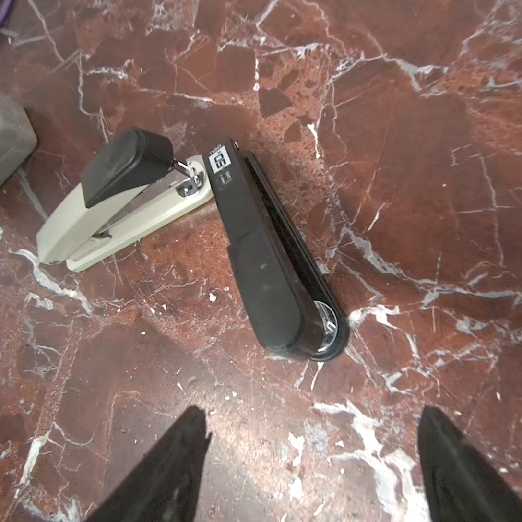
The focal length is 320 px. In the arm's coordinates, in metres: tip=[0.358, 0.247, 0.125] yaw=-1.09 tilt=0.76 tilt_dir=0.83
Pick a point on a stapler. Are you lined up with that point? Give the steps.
Stapler: at (81, 235)
Going straight down, the gripper lands at: (362, 368)
Gap right in the image ~ -0.201 m
Gap up in the image ~ 0.086 m
Image right, in the arm's axes = (cos(yaw), sin(yaw)) = (cos(-1.09), sin(-1.09)) = (0.462, -0.887)
Image up, in the arm's axes = (-sin(yaw), cos(yaw)) = (0.887, 0.462)
Move = gap right * image right + gap up * image up = -0.201 * (0.462, -0.887) + 0.086 * (0.887, 0.462) = (-0.017, 0.218) m
New position = tip + move = (0.358, 0.247) + (-0.017, 0.218) = (0.341, 0.465) m
Length of the move = sqrt((-0.017)**2 + 0.218**2) = 0.219 m
Lined up (within 0.02 m)? 0.219 >= 0.02, so no
